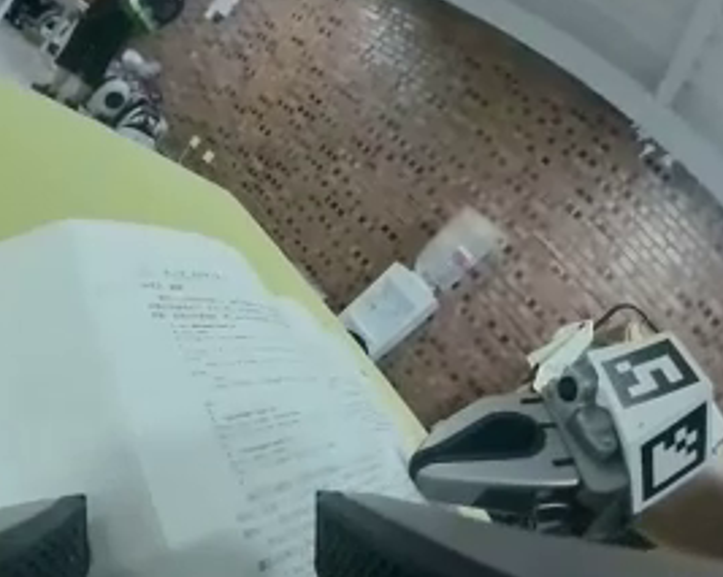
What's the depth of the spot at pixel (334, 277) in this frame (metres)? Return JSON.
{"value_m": 2.834}
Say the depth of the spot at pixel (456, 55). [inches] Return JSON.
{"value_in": 108.6}
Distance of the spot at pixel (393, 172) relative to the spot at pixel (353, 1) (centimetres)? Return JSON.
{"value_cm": 153.8}
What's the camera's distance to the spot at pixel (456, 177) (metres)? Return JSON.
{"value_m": 2.683}
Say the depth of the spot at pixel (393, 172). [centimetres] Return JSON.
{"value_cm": 279.4}
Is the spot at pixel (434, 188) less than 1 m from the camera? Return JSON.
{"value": false}
